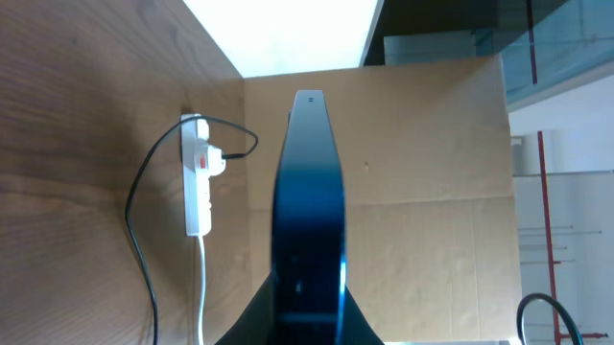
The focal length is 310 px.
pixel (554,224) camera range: 294.8 cm
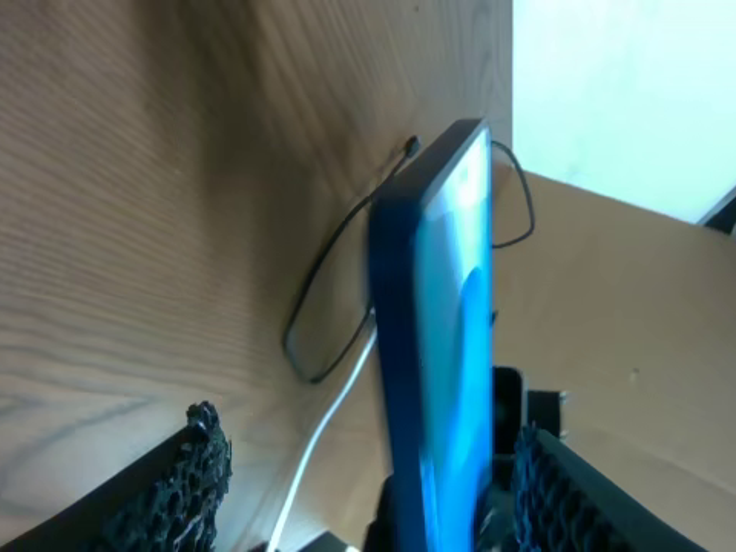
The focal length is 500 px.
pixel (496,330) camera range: 98.4 cm
